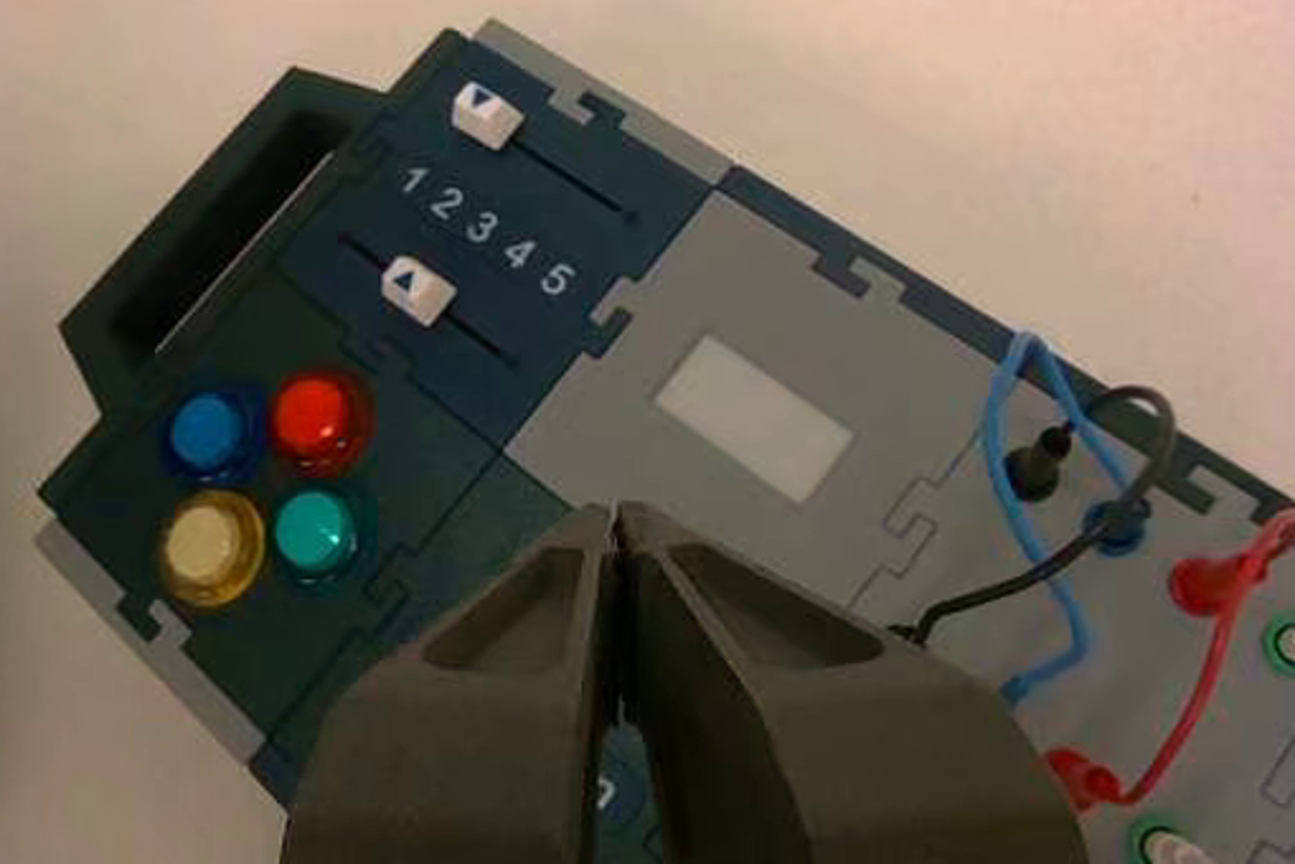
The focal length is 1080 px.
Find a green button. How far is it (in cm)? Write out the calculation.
Location: (318, 532)
Opposite edges: (297, 497), (334, 570)
Apparent span = √((334 − 297)² + (570 − 497)²) = 82 px
Real span ≈ 2.3 cm
Distance = focal length × real span / apparent span = 1080 × 2.3 / 82 = 30.3 cm
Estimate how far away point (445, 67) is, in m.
0.35
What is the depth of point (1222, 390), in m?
0.35
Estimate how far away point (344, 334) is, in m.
0.33
